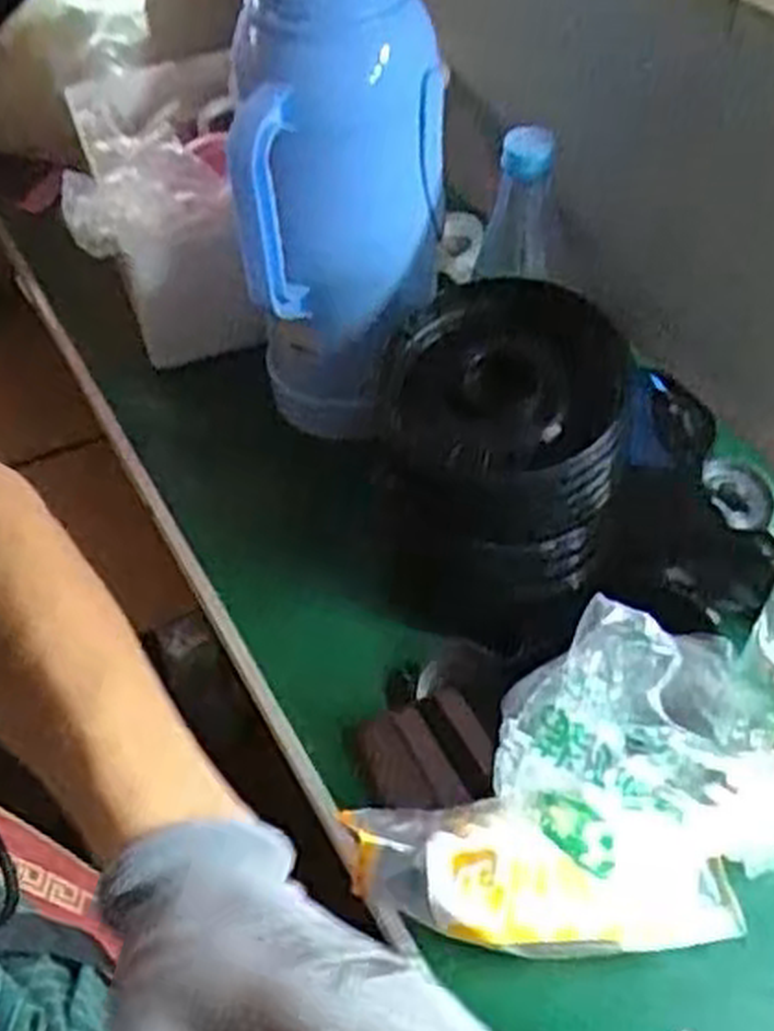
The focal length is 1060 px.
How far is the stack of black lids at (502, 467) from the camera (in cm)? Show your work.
Endpoints: (502, 278), (505, 656)
True size ≈ 23.6 cm
Size in the image = √((505 - 502)² + (656 - 278)²) = 378 px
Distance = focal length · true size / size in the image = 1060 · 23.6 / 378 = 66.2 cm
